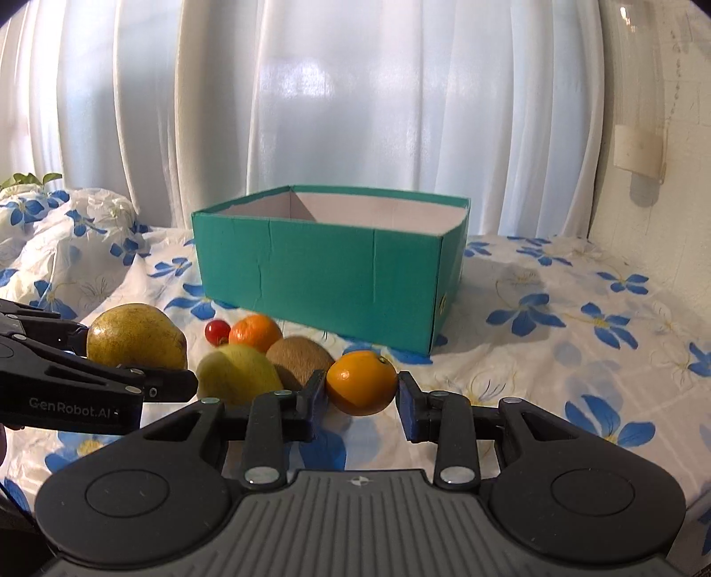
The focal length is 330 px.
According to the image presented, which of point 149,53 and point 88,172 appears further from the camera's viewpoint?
point 88,172

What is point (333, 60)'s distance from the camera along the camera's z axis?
0.466 meters

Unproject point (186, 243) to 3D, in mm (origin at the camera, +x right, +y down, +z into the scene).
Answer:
(-331, -109, 569)

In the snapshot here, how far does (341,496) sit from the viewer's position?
5.1cm

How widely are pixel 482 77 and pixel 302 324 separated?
525mm

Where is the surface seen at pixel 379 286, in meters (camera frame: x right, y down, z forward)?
(0.016, -0.011, 0.275)

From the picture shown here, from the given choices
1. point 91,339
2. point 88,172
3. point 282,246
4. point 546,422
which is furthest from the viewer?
point 88,172

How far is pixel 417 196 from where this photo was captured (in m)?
0.428

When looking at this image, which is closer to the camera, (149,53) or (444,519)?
(444,519)

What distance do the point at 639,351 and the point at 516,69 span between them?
20.45 inches

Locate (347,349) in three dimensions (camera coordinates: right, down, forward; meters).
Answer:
(-0.011, 0.044, 0.296)

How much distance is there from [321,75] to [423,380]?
20.45 inches

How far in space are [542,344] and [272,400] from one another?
29.4 cm

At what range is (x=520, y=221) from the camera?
61.4 cm

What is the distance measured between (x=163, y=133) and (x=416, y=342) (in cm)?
62.0

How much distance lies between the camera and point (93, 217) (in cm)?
48.1

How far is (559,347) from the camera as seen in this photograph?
28.9 centimetres

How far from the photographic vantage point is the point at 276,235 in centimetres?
29.3

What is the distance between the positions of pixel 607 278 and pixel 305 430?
566 mm

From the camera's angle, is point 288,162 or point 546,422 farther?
point 288,162

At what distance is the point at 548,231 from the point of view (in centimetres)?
63.4

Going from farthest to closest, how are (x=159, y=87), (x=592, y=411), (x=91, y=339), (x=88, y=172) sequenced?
(x=88, y=172) > (x=159, y=87) > (x=592, y=411) > (x=91, y=339)

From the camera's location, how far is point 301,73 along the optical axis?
470 millimetres
